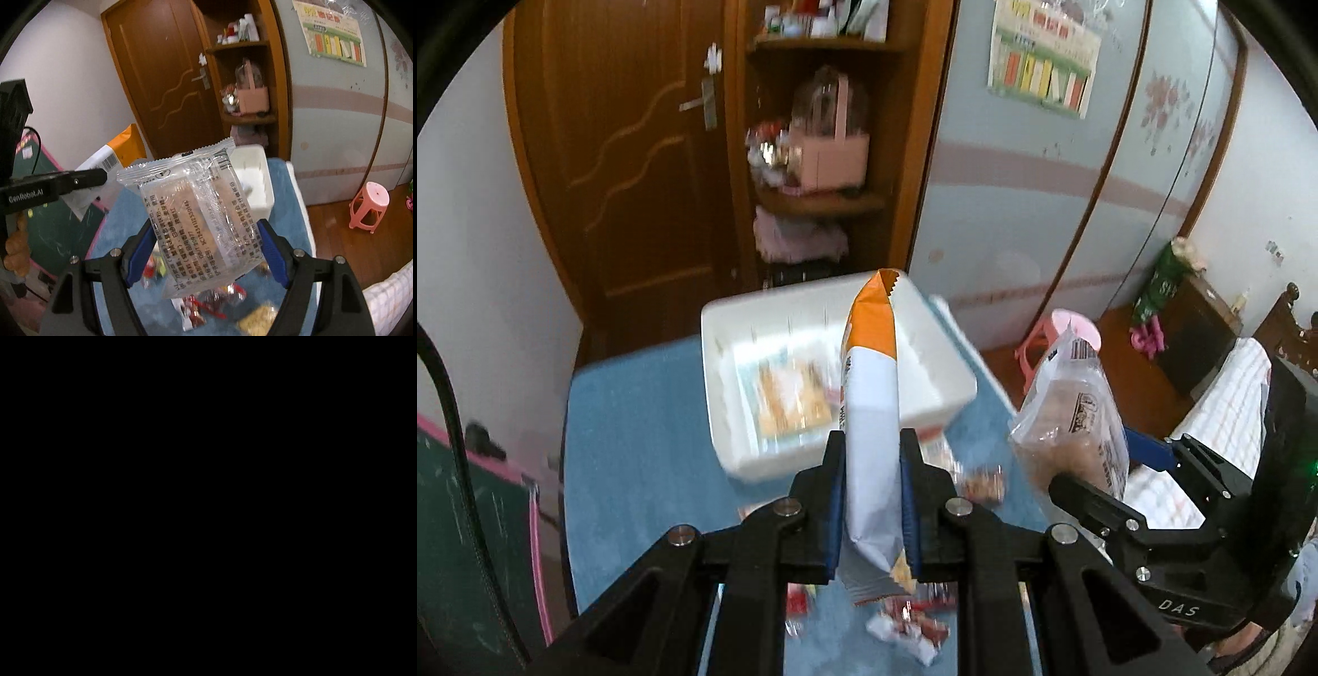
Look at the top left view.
Query: What's the distance to the surface at (222,63) from the camera position (meters)?
Result: About 0.997 m.
Query: What is the true 3D distance from the surface at (158,232) to the surface at (222,63) (meters)?
Result: Somewhere around 1.306 m.
Query: Where along the depth axis is the surface at (170,60), counting from the camera (meters)?
Result: The camera is 1.039 m from the surface at (170,60).
Query: From this vantage point, how far off is the surface at (158,232) (meters)?
Result: 0.097 m from the camera.
Query: Could you estimate how far the surface at (78,234) is from the camera (meters)?
Result: Its depth is about 0.549 m.
